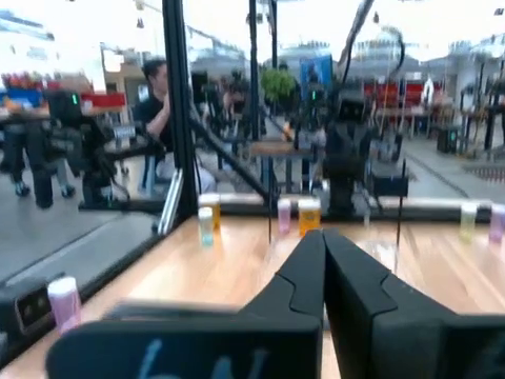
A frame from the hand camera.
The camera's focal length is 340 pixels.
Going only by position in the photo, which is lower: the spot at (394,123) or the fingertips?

the fingertips

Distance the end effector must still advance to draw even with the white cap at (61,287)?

0.225 metres

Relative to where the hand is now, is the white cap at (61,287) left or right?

left

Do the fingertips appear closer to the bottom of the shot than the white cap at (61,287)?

no

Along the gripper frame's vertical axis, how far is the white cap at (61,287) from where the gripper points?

down by 0.187 metres

